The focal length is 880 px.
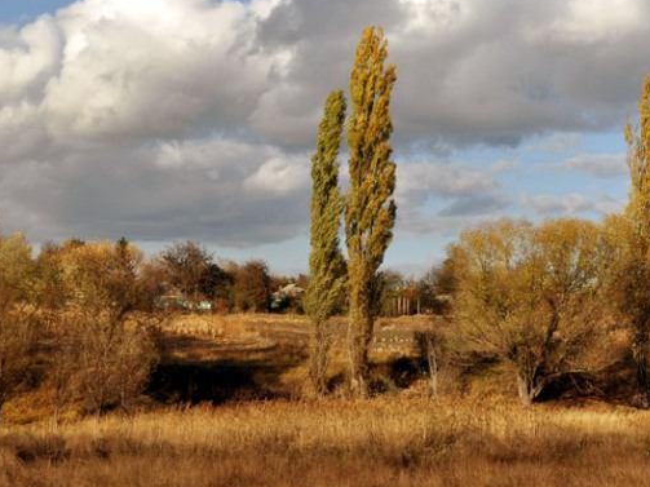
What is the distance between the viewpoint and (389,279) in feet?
199

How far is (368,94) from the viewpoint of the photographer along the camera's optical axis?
135 feet

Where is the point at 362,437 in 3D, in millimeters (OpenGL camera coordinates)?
(1000, -5021, -23387)

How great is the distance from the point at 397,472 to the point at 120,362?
1905cm

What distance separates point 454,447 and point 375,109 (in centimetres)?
2156

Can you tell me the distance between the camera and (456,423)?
25.5m

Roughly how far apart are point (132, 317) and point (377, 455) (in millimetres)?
20776

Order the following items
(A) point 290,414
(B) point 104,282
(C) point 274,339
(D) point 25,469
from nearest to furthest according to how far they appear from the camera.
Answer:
(D) point 25,469 → (A) point 290,414 → (B) point 104,282 → (C) point 274,339

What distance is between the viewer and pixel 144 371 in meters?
35.8

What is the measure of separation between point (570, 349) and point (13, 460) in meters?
25.6

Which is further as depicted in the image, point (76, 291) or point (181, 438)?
point (76, 291)

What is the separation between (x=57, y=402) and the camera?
123ft

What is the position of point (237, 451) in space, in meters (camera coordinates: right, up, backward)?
(-2.08, -4.97, -21.77)

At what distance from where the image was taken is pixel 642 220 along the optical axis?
40545 mm

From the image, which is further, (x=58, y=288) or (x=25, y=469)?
(x=58, y=288)

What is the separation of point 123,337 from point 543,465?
20741 millimetres

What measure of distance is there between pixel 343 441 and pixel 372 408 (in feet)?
24.7

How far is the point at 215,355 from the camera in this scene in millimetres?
46330

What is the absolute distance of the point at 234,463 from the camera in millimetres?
19414

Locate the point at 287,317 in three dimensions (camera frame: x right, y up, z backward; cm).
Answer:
(-268, -534, -6547)

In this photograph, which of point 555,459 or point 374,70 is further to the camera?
point 374,70

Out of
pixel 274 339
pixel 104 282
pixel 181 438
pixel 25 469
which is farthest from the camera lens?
pixel 274 339

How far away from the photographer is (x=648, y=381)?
40.0 meters
